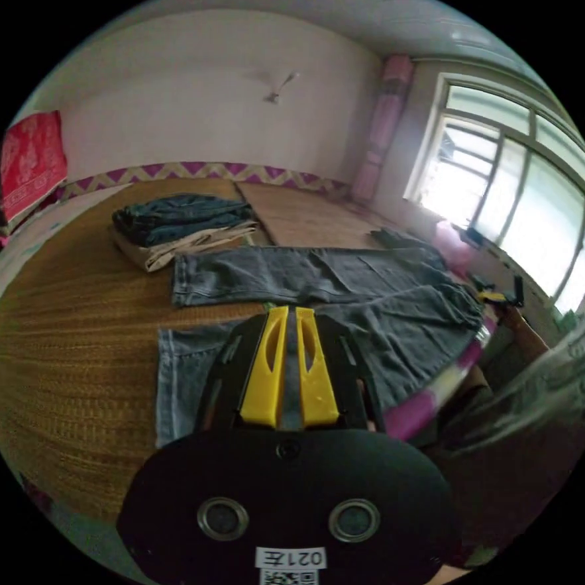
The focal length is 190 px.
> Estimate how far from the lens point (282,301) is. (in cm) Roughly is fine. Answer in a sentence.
The estimated depth of point (282,301) from the camera is 41 cm.
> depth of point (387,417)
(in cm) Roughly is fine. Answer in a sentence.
The camera sees point (387,417) at a depth of 25 cm.
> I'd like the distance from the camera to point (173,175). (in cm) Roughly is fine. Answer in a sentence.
Point (173,175) has a depth from the camera of 154 cm.
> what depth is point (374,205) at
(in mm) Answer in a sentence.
The estimated depth of point (374,205) from the camera is 2190 mm.
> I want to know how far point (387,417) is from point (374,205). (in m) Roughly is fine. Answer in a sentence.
The distance of point (387,417) from point (374,205) is about 2.54 m.
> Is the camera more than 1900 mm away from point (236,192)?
no
